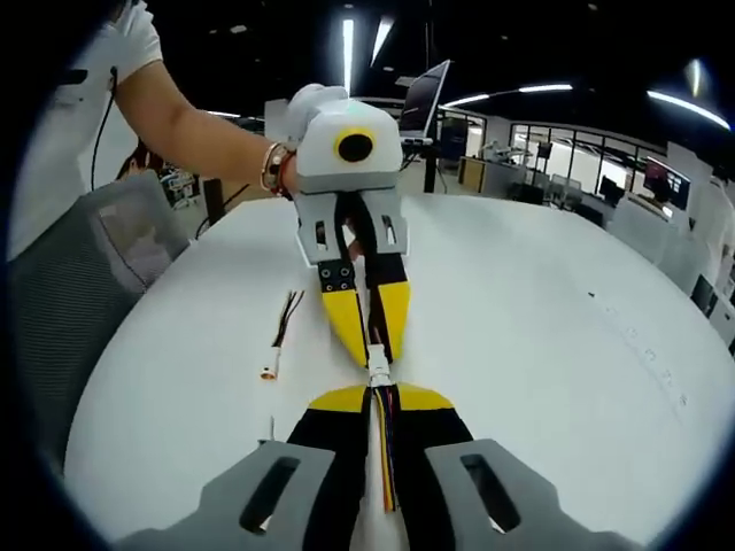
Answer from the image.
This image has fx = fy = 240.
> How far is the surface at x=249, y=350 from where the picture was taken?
The surface at x=249, y=350 sits about 0.16 meters away.
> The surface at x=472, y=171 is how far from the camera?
Maybe 4.41 meters.
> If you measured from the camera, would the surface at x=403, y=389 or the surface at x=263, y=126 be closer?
The surface at x=403, y=389, by the look of it.
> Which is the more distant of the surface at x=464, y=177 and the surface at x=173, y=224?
The more distant is the surface at x=464, y=177.
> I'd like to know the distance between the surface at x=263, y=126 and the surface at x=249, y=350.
They're about 7.07 meters apart.
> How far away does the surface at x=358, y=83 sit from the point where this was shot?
4.32 meters from the camera.
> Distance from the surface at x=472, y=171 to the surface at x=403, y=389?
Somewhere around 5.27 meters.
